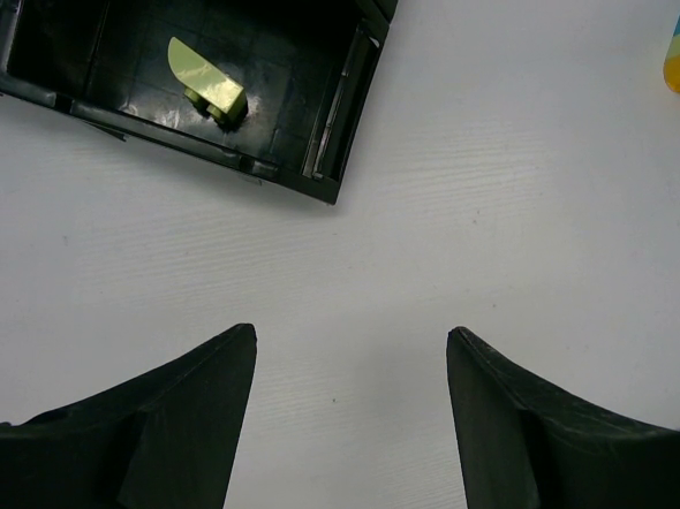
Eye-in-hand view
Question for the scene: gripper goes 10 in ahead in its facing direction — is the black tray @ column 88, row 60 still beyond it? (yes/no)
no

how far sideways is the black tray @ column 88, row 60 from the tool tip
0.164 m left

